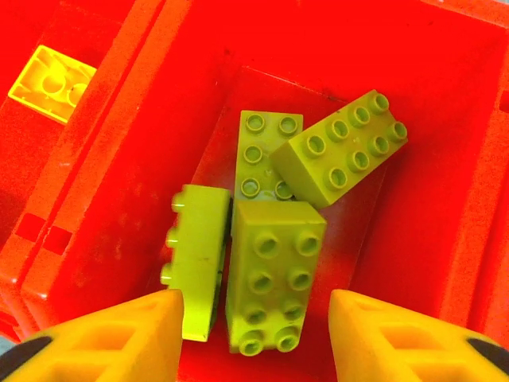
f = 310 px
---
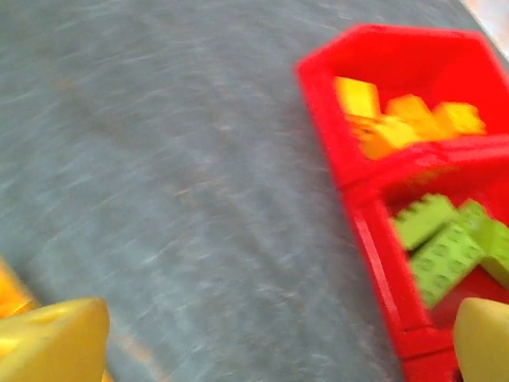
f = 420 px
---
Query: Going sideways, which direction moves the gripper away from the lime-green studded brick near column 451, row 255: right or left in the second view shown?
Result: left
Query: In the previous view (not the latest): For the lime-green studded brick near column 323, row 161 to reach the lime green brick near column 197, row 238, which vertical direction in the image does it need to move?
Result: down
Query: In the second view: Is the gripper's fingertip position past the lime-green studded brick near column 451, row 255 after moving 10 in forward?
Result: yes
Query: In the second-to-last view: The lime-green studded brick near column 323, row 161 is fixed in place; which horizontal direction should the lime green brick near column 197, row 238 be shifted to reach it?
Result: right
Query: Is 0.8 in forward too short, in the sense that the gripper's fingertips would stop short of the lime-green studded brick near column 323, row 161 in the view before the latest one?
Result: yes
